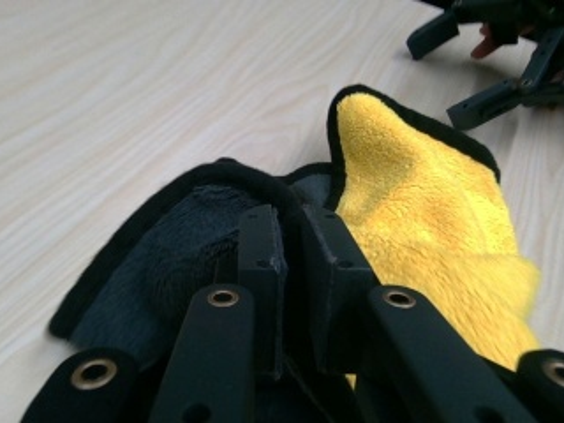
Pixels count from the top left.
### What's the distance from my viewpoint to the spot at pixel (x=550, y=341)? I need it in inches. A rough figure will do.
It's roughly 8in from the lens.

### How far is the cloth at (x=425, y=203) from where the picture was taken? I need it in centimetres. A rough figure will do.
Around 18cm.

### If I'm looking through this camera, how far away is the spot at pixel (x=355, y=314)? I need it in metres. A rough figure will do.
About 0.08m from the camera.

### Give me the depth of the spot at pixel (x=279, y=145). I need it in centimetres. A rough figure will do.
That's 25cm.

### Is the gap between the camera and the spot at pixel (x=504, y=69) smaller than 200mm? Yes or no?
no

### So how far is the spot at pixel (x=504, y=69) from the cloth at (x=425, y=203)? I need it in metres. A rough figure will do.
Estimated: 0.25m.

